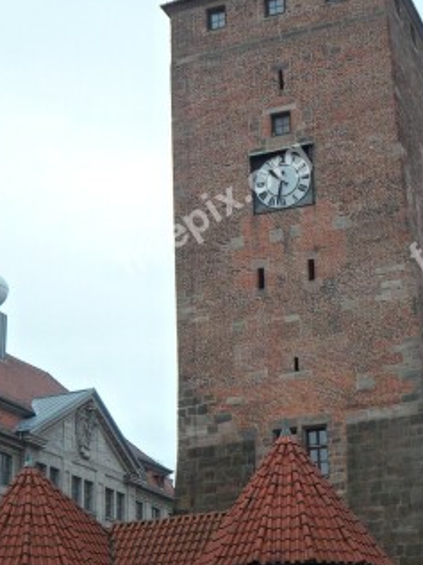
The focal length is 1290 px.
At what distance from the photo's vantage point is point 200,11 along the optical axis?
36665mm

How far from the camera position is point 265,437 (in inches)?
1237

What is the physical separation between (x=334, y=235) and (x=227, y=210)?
125 inches

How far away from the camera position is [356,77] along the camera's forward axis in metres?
33.7

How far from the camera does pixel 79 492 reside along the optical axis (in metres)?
55.0

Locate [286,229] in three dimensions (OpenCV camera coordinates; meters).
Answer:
(1.92, -1.35, 33.00)

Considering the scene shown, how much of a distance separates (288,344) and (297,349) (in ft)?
0.92

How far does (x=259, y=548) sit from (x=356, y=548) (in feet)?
5.82

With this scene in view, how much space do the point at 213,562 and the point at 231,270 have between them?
469 inches

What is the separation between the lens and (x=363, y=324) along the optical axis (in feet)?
103

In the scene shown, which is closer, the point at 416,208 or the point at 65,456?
the point at 416,208

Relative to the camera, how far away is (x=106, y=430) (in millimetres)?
57756

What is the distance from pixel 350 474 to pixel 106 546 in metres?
6.88

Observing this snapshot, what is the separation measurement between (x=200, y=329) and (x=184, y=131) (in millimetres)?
5826

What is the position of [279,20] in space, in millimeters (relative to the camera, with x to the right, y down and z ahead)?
(1865, -7193, 35333)

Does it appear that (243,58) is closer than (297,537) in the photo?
No

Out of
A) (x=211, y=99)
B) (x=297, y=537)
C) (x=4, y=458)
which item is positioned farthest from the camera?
(x=4, y=458)

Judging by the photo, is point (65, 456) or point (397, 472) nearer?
point (397, 472)

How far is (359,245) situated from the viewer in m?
32.2

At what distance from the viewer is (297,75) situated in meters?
34.4

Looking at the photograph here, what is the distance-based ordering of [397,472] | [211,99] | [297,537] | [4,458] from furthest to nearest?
[4,458], [211,99], [397,472], [297,537]

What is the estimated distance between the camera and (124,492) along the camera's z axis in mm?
58690

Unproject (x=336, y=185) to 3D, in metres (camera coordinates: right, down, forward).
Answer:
(3.20, -2.49, 32.91)
